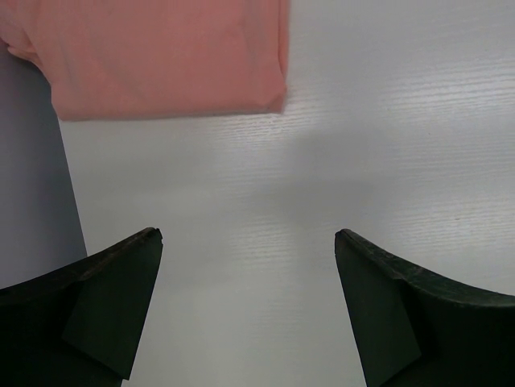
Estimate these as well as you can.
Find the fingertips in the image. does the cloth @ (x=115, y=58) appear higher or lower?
Higher.
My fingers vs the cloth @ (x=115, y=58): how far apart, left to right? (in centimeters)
Left 11.1 cm.
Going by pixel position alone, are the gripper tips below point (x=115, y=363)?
No.
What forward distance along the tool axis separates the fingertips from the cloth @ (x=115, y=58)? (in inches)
6.6 in.
